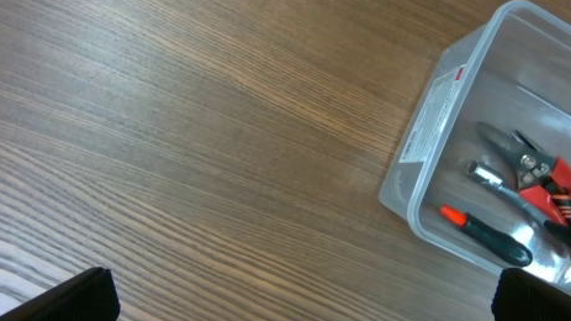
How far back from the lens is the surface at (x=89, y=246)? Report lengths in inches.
13.3 in
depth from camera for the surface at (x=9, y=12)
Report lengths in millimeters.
326 mm
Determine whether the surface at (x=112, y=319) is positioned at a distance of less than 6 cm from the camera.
no
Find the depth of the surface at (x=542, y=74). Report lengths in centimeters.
34.0 cm
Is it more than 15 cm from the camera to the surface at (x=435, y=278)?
yes
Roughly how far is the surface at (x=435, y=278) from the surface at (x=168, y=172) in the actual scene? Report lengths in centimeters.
26.1 cm
